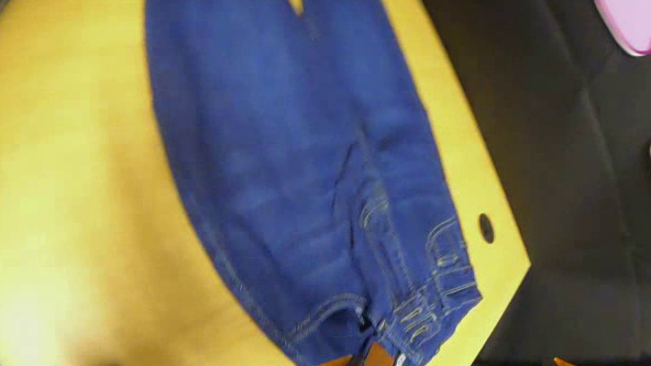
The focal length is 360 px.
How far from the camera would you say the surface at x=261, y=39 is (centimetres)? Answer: It's roughly 31.5 centimetres from the lens.
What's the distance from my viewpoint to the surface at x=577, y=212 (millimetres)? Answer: Somewhere near 471 millimetres.
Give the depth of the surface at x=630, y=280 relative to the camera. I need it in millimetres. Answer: Its depth is about 399 millimetres.
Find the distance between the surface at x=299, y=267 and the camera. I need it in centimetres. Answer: Looks like 27.3 centimetres.
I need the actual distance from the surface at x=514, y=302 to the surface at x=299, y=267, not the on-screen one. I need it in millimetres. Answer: roughly 554 millimetres
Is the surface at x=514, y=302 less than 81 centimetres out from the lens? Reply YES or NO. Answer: YES
